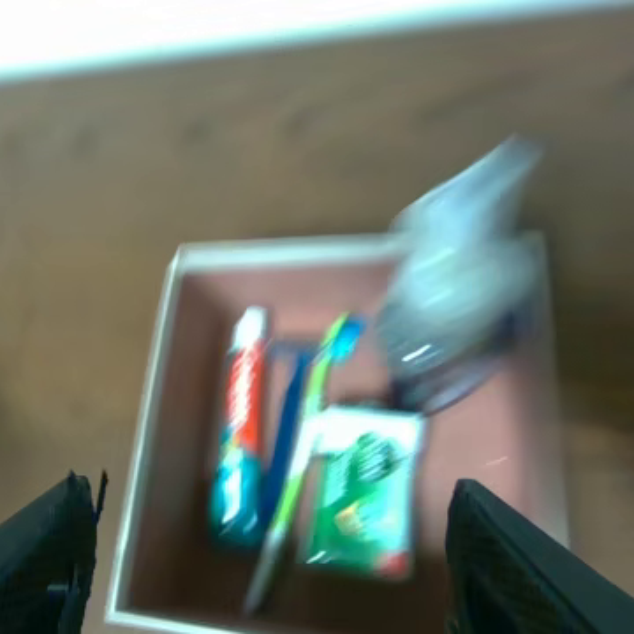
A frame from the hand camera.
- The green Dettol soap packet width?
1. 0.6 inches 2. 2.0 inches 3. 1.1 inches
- 2
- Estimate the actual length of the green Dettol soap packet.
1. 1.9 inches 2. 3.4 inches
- 2
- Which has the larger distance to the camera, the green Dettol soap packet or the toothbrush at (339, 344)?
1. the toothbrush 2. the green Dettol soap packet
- 1
